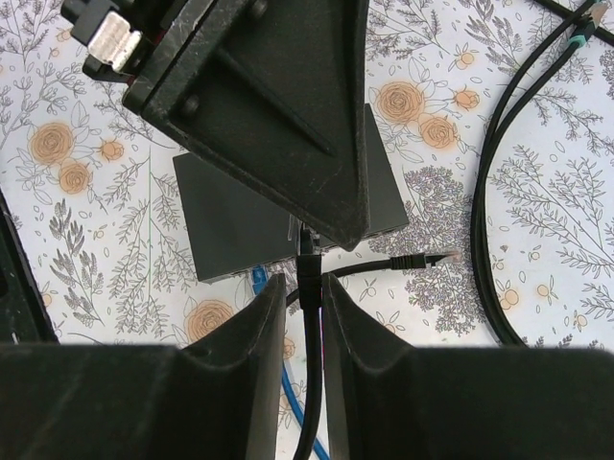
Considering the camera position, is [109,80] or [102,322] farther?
[102,322]

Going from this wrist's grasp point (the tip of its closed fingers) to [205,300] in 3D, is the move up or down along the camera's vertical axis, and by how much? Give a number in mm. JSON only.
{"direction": "down", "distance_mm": 33}

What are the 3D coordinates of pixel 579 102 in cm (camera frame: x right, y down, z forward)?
(22.5, -10.9, 30.8)

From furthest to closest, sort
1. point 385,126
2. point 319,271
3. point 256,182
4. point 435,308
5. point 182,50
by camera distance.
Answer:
1. point 385,126
2. point 435,308
3. point 319,271
4. point 256,182
5. point 182,50

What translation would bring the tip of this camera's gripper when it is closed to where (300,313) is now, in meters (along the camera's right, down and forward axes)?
(-0.004, 0.042, 0.139)

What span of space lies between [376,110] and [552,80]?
0.150m

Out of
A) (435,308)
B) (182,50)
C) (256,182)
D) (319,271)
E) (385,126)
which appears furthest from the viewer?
(385,126)

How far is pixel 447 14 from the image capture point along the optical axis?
0.330 m

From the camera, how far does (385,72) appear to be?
1.058 feet

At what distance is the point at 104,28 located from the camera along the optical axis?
2.84 inches

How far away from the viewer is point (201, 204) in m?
0.282

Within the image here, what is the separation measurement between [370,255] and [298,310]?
7.0 cm

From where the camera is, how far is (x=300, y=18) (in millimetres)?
101

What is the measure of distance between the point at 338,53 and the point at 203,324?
23.7 centimetres

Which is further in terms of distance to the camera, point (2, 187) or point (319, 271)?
point (2, 187)

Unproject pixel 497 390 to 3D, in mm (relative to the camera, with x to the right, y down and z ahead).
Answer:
(16, 13, 32)

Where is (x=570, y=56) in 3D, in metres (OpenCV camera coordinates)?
(0.213, -0.144, 0.302)

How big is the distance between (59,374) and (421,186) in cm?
29.6

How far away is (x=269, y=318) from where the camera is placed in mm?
96

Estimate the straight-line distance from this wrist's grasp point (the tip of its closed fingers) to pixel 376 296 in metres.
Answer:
0.151

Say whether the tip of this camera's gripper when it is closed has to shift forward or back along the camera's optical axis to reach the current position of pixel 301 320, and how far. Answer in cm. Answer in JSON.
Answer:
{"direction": "forward", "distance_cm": 13.8}

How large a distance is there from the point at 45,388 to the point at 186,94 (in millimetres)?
75

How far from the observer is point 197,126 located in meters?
0.101

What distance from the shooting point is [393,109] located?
0.315m

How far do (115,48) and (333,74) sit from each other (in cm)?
5.9

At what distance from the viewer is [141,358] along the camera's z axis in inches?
1.34

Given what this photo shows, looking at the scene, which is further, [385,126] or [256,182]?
[385,126]
